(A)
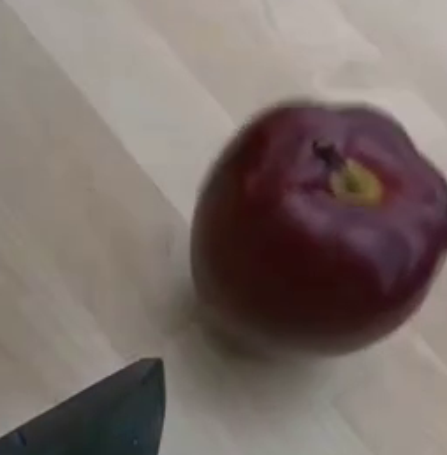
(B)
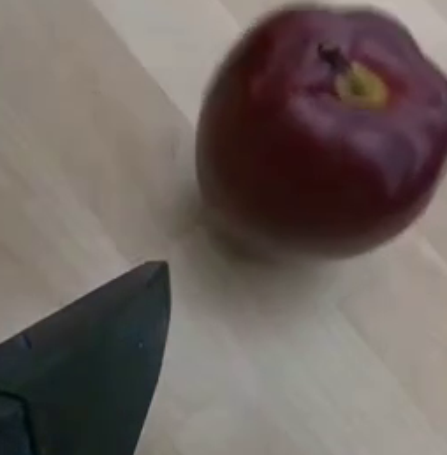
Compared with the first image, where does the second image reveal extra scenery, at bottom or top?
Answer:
Bottom
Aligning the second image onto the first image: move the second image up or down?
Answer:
Down
